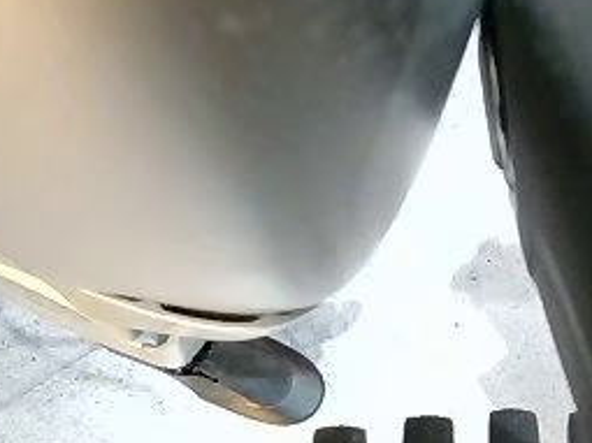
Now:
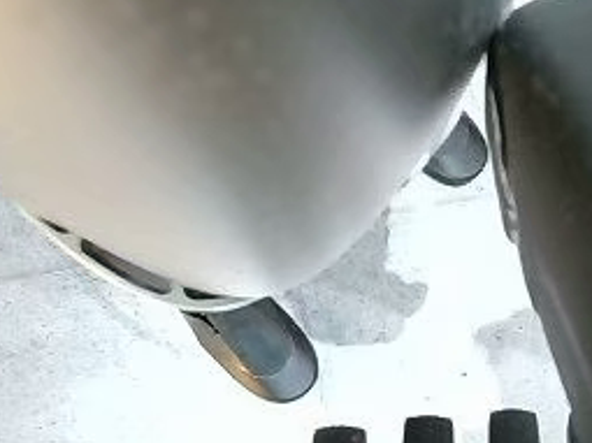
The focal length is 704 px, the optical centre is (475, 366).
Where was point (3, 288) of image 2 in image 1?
out of view
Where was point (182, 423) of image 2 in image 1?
out of view
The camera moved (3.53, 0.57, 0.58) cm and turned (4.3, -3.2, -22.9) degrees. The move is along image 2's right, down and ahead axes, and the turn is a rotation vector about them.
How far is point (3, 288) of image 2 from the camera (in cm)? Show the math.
Same point in image 1: out of view, so can't triangulate
Depth by eye ≈ 57.5 cm
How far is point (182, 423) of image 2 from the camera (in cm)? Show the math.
Same point in image 1: out of view, so can't triangulate
Depth by eye ≈ 60.1 cm
